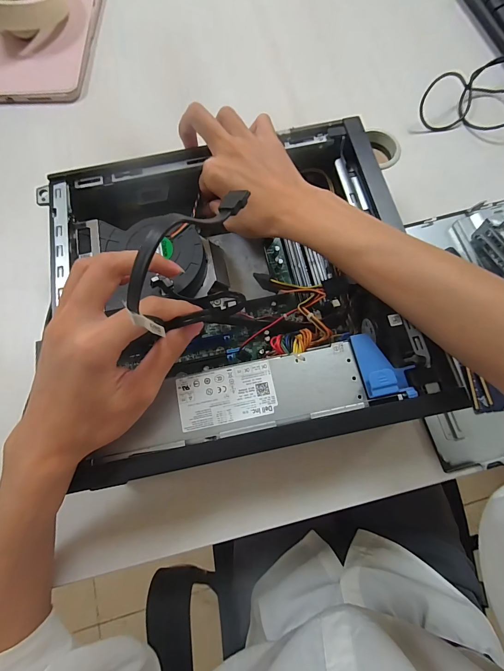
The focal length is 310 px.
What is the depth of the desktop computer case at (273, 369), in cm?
30.0
